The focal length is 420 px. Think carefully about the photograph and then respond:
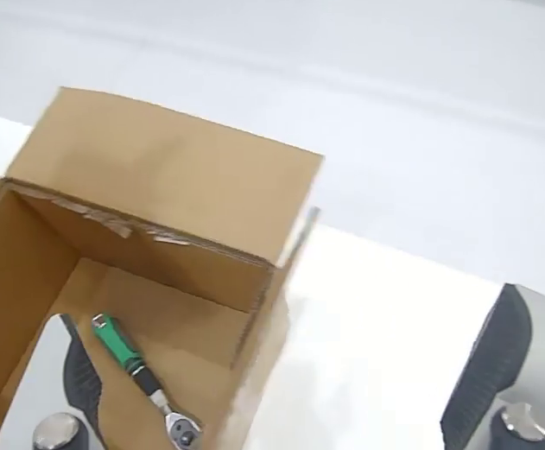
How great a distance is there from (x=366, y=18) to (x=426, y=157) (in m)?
0.77

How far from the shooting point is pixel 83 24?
75.79 inches

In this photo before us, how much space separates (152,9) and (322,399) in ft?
6.41

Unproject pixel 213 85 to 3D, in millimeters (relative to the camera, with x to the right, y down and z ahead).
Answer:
(-228, -510, 1657)

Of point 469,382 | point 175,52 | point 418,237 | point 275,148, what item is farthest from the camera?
point 175,52

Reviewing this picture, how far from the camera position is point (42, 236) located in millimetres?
500

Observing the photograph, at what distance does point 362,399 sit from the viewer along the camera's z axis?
0.44m

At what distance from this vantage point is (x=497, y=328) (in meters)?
0.09

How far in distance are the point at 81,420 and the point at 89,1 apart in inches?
91.68

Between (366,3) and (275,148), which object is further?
(366,3)

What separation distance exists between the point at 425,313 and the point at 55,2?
2243mm

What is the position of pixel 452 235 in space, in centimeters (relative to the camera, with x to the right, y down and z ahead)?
(53.9, 4.2, 123.6)

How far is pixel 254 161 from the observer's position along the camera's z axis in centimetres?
40.6

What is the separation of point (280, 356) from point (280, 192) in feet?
0.66

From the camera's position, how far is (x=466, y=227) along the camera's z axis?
4.086ft

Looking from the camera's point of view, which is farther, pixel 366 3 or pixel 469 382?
pixel 366 3

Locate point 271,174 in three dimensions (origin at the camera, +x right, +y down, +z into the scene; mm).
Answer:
(-2, -42, 397)

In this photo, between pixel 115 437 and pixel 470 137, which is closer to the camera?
pixel 115 437

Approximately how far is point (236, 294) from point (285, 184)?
138mm

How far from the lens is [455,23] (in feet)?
5.71

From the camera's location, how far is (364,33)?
1755mm

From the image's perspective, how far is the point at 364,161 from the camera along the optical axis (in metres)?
1.41

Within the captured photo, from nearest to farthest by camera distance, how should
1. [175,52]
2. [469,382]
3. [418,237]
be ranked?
[469,382]
[418,237]
[175,52]
